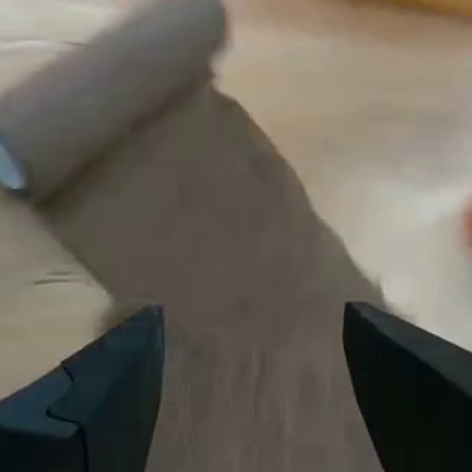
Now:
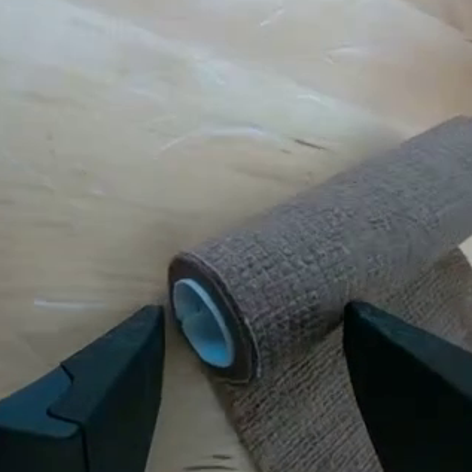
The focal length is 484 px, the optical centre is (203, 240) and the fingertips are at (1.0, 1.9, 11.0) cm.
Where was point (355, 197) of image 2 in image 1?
[96, 60]
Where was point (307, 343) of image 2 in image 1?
[84, 166]
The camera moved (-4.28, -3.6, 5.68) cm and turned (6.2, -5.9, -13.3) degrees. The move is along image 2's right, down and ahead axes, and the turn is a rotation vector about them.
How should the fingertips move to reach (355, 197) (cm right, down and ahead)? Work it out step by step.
In image 1: (96, 60)
Lens distortion: small
Corrected for the turn = (96, 60) rotated by (-6.2, 5.9, 13.3) degrees = (186, 106)
Shift in x = 186 - 355 = -169 px
Pixels from centre = 186 - 203 = -17 px
Depth = (focal length * move right - pixels from centre * move ahead) / shift = (484 * (-4.28) - (-17) * 5.68) / (-169) = (-2071.52 - (-96.56)) / (-169) = -1974.96 / (-169) = 11.7 cm
Right of the camera = (x - centre x) * depth / focal length = (355 - 203) * 11.7 / 484 = 3.7 cm
Down from the camera = (y - centre y) * depth / focal length = (197 - 240) * 11.7 / 484 = -1.0 cm
From the fingertips = (right, down, depth) - fingertips = (3.7, -1.0, 11.7) - (1.0, 1.9, 11.0) = (2.7, -2.9, 0.7) cm
If I closed now, would that point be between the fingertips? no
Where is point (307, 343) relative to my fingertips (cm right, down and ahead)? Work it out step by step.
In image 1: (84, 166)
Lens distortion: small
Corrected for the turn = (84, 166) rotated by (-6.2, 5.9, 13.3) degrees = (150, 200)
Shift in x = 150 - 307 = -157 px
Pixels from centre = 150 - 203 = -53 px
Depth = (focal length * move right - pixels from centre * move ahead) / shift = (484 * (-4.28) - (-53) * 5.68) / (-157) = (-2071.52 - (-301.04)) / (-157) = -1770.48 / (-157) = 11.3 cm
Right of the camera = (x - centre x) * depth / focal length = (307 - 203) * 11.3 / 484 = 2.4 cm
Down from the camera = (y - centre y) * depth / focal length = (343 - 240) * 11.3 / 484 = 2.4 cm
From the fingertips = (right, down, depth) - fingertips = (2.4, 2.4, 11.3) - (1.0, 1.9, 11.0) = (1.4, 0.5, 0.3) cm
If I closed now, would that point be between the fingertips? yes
